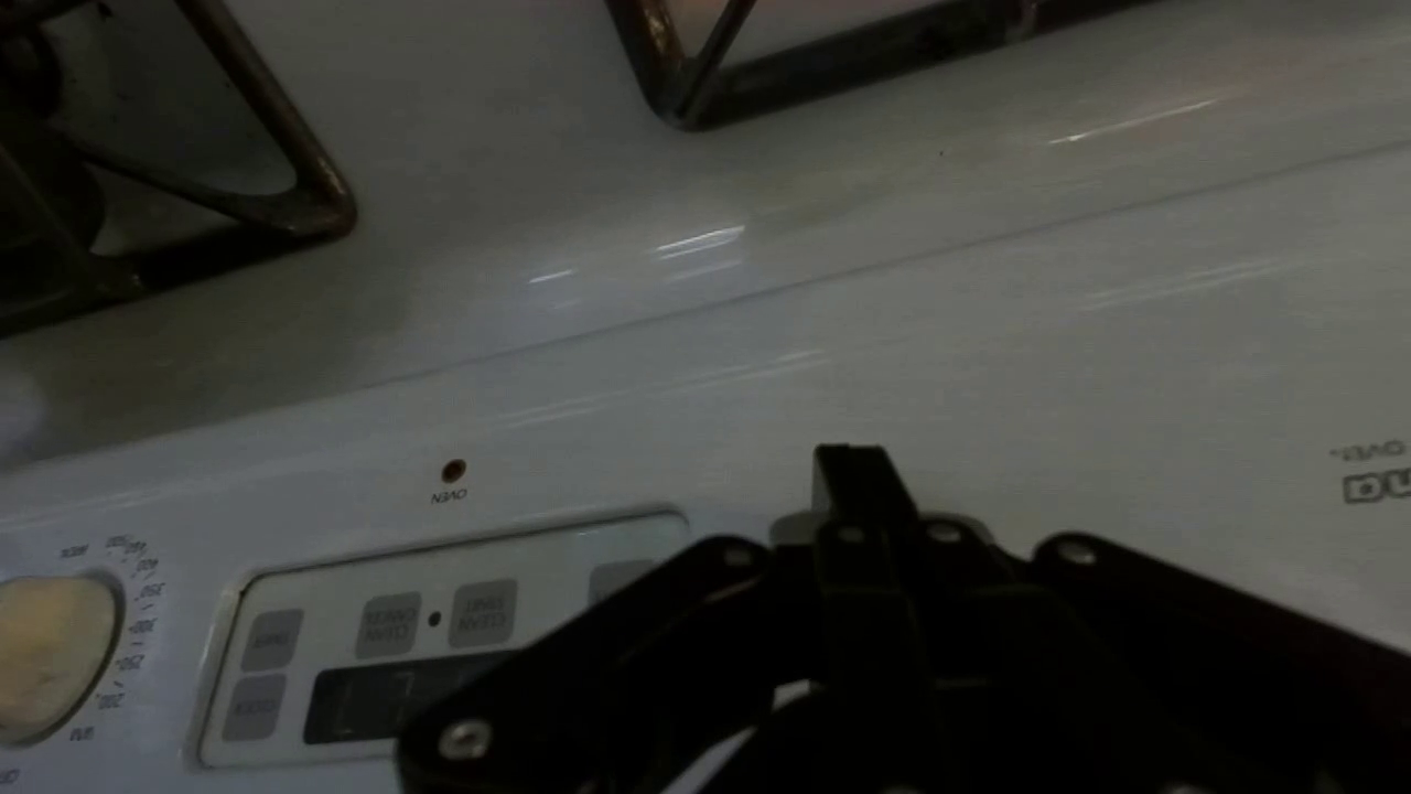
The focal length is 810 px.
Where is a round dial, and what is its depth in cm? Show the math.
Position in the image: (56, 608)
Edge pixels: (58, 577), (58, 722)
Apparent size = 722 − 577 = 145 px
Physical size ≈ 4.4 cm
Depth = focal length × physical size / apparent size = 810 × 4.4 / 145 = 24.6 cm
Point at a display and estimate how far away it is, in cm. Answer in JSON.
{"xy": [365, 701], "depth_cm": 20.7}
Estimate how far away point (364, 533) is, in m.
0.231
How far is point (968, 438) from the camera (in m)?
0.182
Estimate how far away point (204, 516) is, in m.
0.257
